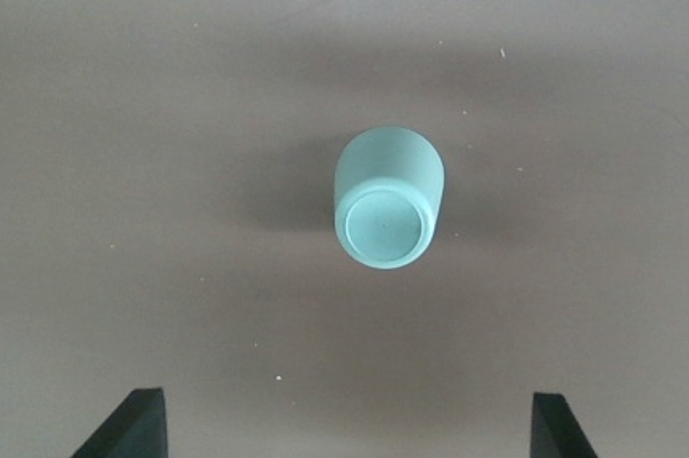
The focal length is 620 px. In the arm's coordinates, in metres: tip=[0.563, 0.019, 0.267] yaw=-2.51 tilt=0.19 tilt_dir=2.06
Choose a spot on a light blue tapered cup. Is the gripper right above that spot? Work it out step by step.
Light blue tapered cup: pixel (390, 175)
Going straight down, the gripper lands at: (382, 188)
Offset right in the picture ≈ 0.004 m
Offset up in the picture ≈ 0.004 m
Picture right, in the arm's axes = (cos(yaw), sin(yaw)) = (cos(-2.51), sin(-2.51)) = (-0.807, -0.590)
Picture up, in the arm's axes = (-sin(yaw), cos(yaw)) = (0.590, -0.807)
Move = offset right × picture right + offset up × picture up = 0.004 × (-0.807, -0.590) + 0.004 × (0.590, -0.807) = (-0.001, -0.006) m
Goal = tip + move = (0.563, 0.019) + (-0.001, -0.006) = (0.562, 0.013) m
Length of the move = √((-0.001)² + (-0.006)²) = 0.006 m
Lined up (within 0.02 m)? 0.006 < 0.02, so yes
